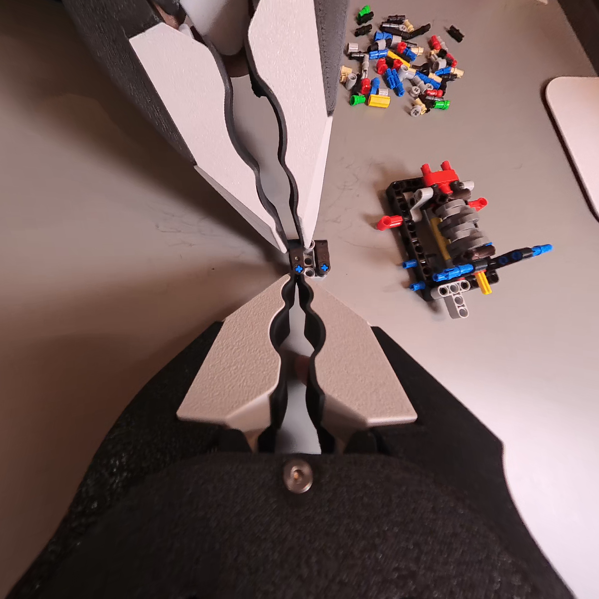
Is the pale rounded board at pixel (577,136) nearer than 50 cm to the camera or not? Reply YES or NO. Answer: YES
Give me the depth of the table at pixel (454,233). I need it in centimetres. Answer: 15.8 cm
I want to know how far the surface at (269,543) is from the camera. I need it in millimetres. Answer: 41 mm
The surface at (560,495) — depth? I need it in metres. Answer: 0.154 m
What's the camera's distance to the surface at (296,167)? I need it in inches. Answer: 4.5 in
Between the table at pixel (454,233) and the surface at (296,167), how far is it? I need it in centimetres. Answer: 10.9 cm
